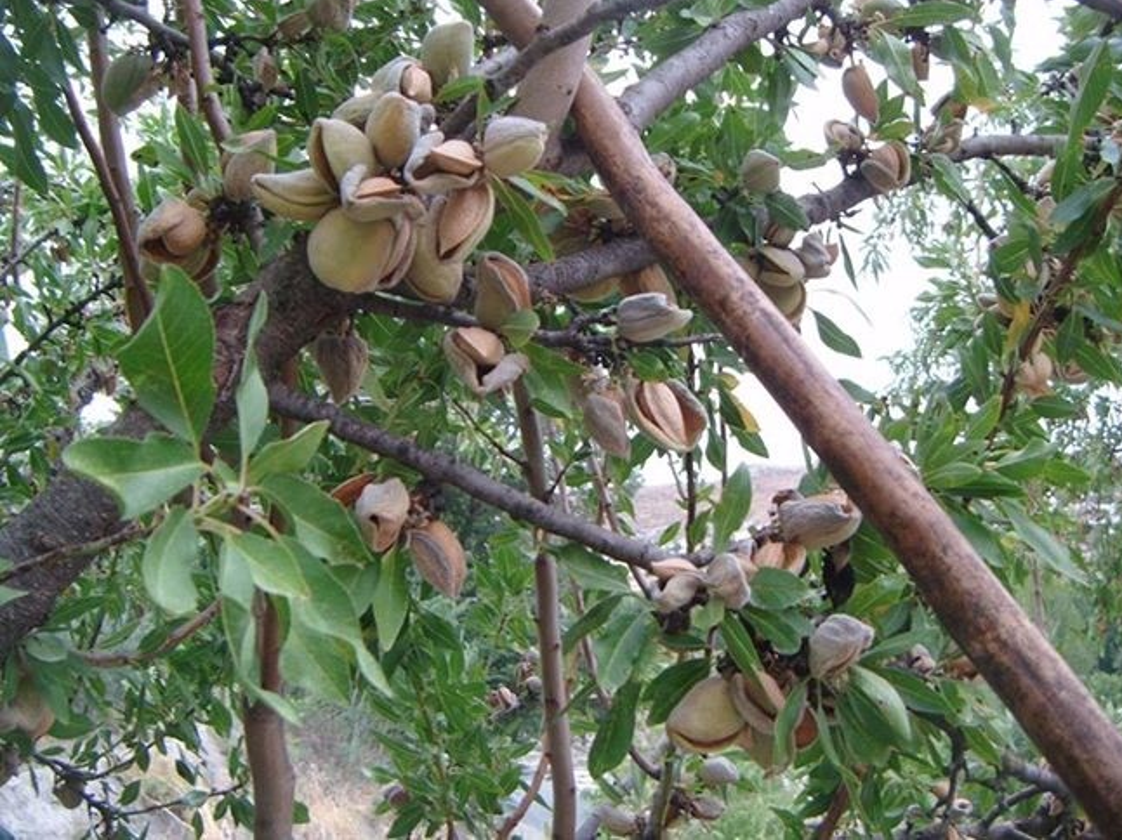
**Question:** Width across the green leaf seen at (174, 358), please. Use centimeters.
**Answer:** 3.6 centimeters

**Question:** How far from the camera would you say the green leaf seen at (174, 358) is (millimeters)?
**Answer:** 697 millimeters

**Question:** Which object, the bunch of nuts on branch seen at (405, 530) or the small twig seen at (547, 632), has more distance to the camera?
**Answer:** the small twig

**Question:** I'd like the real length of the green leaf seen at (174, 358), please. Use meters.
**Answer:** 0.065 meters

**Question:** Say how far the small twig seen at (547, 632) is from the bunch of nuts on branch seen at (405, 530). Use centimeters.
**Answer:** 30.6 centimeters

